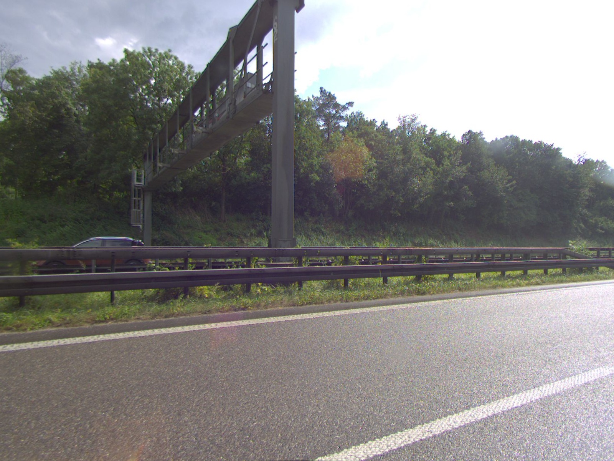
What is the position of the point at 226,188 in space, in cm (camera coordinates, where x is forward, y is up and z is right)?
(3949, 419, -844)

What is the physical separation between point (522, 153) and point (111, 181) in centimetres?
6120

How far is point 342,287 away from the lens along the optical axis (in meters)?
9.05

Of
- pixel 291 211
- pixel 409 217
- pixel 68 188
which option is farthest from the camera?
pixel 409 217

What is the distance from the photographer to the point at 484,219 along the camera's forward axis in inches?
2239

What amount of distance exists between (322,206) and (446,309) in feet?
122

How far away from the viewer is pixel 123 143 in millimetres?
30361

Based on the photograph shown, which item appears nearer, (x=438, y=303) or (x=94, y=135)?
(x=438, y=303)

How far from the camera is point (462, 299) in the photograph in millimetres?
8436

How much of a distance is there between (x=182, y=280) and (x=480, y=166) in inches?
2388

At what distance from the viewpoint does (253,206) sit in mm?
40866

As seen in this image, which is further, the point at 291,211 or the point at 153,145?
the point at 153,145

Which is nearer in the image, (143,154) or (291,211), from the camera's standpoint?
(291,211)

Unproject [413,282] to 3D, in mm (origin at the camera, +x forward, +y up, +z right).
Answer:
(9920, -1298, 2783)

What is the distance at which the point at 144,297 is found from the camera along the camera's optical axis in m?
7.26

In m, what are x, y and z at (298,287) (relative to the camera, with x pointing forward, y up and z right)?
(8.36, -1.22, -0.19)

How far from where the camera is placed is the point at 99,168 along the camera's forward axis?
29853mm

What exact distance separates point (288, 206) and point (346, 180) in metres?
40.4

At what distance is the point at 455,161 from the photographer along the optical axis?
58.6m

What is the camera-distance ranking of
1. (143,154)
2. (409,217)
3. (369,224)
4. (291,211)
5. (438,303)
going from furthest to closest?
(409,217)
(369,224)
(143,154)
(291,211)
(438,303)

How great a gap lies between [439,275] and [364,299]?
3542 mm

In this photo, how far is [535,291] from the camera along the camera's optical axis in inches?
395

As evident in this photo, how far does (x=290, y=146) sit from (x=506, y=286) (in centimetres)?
781
